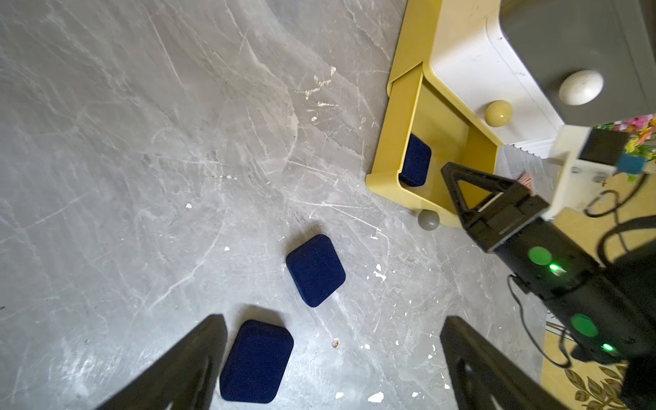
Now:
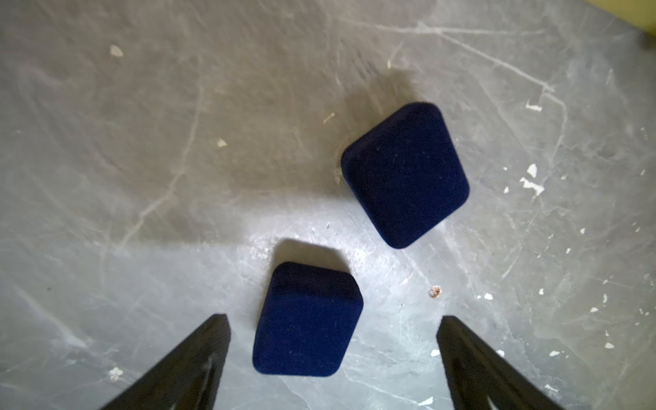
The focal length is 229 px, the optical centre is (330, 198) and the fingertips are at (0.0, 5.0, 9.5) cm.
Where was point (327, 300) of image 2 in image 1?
[274, 339]
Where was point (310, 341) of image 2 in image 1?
[260, 370]
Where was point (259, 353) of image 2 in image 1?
[228, 379]
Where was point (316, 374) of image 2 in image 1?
[260, 401]
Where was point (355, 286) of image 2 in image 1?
[289, 334]
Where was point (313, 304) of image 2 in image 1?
[265, 341]
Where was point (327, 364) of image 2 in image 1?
[269, 391]
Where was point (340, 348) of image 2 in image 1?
[278, 376]
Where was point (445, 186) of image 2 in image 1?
[334, 273]
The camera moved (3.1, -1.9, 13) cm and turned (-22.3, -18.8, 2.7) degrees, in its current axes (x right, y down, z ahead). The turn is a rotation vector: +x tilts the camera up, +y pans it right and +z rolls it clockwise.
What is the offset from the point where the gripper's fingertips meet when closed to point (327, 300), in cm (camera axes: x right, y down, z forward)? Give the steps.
Match in image 1: (274, 339)
Lens distortion: small, but non-square pixels can throw off triangulation
Depth ~ 12.1 cm
Right of the camera ~ -0.1 cm
Down from the camera ~ 5.0 cm
From the fingertips = (right, down, depth) - fingertips = (-0.1, 5.0, 12.1) - (0.0, 5.0, 9.5) = (-0.1, 0.0, 2.6) cm
Is that point where the fingertips would close? no
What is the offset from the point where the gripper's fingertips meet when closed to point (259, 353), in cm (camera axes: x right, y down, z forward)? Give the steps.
Match in image 1: (228, 379)
Lens distortion: small
Without the rotation = (228, 379) rotated by (22.3, 18.8, -2.7) degrees = (324, 258)
Disparity in y = 258 - 353 = -95 px
Pixels from centre = 258 - 198 = 60 px
Depth = (focal length * move down - pixels from centre * move ahead) / disparity = (229 * (-1.9) - 60 * 13) / (-95) = (-435.1 - 780) / (-95) = -1215.1 / (-95) = 12.8 cm
Right of the camera ~ -4.0 cm
Down from the camera ~ 8.1 cm
From the fingertips = (right, down, depth) - fingertips = (-4.0, 8.1, 12.8) - (0.0, 5.0, 9.5) = (-4.0, 3.1, 3.3) cm
Is that point where the fingertips would close? no
